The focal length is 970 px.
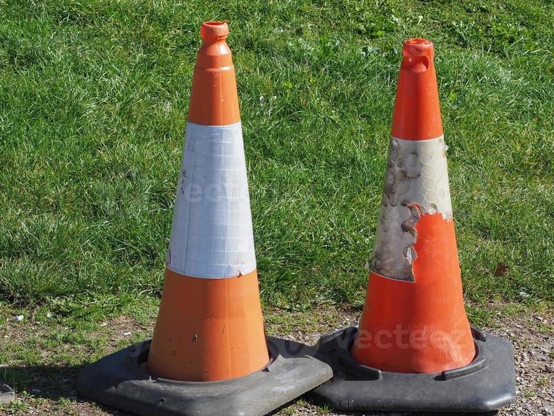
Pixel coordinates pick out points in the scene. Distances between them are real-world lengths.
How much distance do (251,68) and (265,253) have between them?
2.21 meters

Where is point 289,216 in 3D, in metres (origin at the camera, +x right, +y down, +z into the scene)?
(0.07, 0.04, 5.16)

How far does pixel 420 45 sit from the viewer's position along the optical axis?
11.9 feet

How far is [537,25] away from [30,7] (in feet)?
12.8

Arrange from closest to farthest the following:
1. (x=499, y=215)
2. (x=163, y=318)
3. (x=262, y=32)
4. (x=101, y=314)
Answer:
(x=163, y=318), (x=101, y=314), (x=499, y=215), (x=262, y=32)

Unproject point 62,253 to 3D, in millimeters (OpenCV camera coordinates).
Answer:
(-1034, 218, 4700)

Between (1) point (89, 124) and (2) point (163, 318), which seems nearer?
(2) point (163, 318)

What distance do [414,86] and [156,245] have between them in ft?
5.76

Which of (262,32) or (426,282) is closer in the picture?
(426,282)

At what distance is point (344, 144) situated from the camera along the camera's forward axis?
600 cm

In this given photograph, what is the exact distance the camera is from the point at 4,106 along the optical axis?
5986 millimetres

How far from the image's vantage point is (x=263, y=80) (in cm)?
653

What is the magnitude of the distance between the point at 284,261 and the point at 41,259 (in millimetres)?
1177

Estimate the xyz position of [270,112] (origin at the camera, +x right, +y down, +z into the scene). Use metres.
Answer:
(-0.04, -0.61, 6.22)

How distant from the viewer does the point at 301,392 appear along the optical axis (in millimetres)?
3657

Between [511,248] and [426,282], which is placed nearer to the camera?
[426,282]

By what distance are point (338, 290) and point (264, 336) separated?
976mm

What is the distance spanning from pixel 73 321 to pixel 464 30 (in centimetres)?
436

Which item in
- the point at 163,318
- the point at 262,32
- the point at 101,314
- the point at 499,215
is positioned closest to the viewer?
the point at 163,318

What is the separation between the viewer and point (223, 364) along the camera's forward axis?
366 centimetres

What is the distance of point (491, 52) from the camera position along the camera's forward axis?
7.37 m

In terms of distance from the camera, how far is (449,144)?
623 cm

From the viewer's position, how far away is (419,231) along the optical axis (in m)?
3.79
